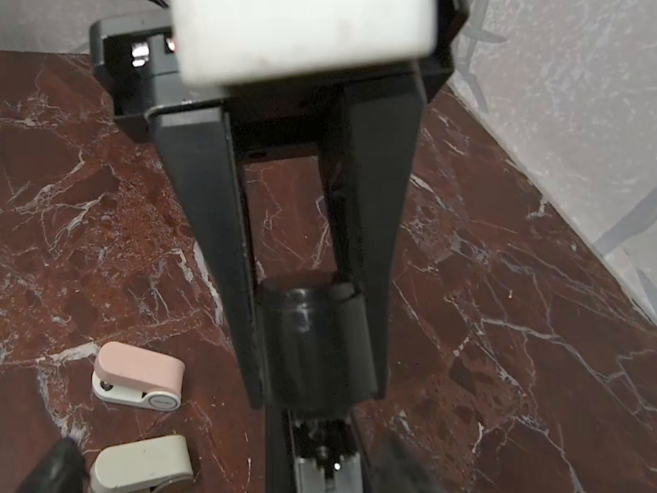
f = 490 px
Is point [176, 457] further away from the camera than point [598, 72]? nope
How much distance lies between point [176, 457] and point [450, 281], point to point? 33.6 centimeters
Find which of point [471, 290] and point [173, 262] lies farther from the camera. point [471, 290]
Distance from camera to point [450, 281] minus distance to point [367, 195]: what is it? 42.9 centimeters
Estimate depth: point [431, 234]. 59.3 centimeters
Please compute the straight-line distance between point [173, 262] and point [431, 234]. 29.5 centimeters
